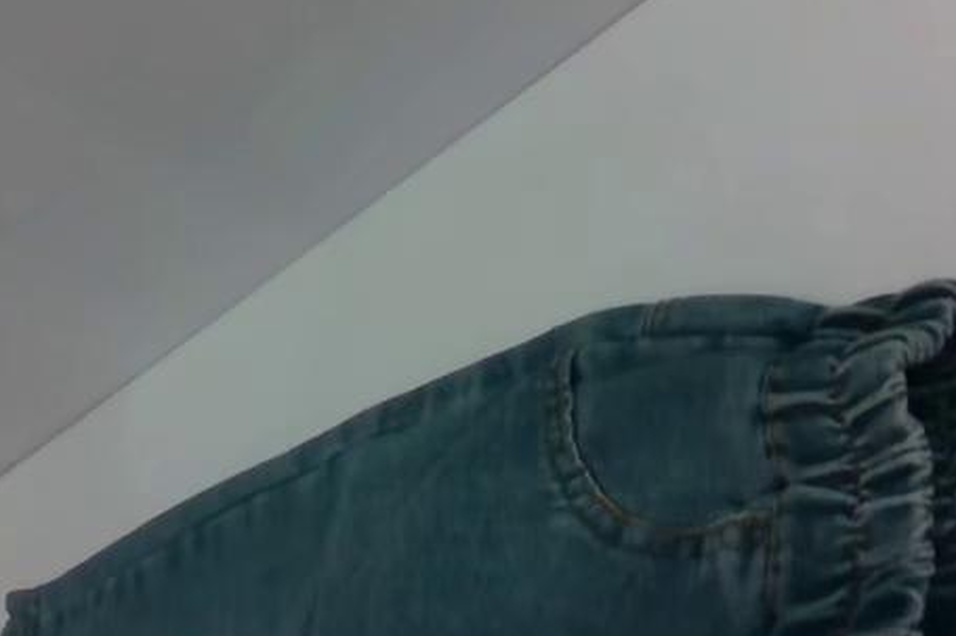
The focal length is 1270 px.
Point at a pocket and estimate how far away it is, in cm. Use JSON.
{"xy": [654, 427], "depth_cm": 33.4}
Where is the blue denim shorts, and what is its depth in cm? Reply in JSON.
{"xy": [688, 544], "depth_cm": 30.9}
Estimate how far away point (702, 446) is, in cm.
31.6
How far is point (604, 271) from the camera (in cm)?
39.8
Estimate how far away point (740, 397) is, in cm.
30.6
